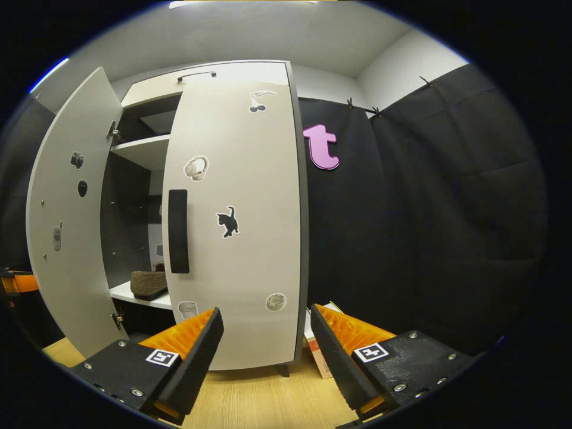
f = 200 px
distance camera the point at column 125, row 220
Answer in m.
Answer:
Estimated at 0.44 metres.
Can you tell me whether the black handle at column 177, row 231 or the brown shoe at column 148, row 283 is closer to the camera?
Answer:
The closer one is the black handle.
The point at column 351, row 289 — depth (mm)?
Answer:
It's 834 millimetres away.
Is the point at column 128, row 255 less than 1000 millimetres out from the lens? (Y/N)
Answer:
Y
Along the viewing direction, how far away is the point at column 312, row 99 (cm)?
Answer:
Somewhere near 96 centimetres.
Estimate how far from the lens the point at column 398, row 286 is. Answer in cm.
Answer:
81 centimetres or so.
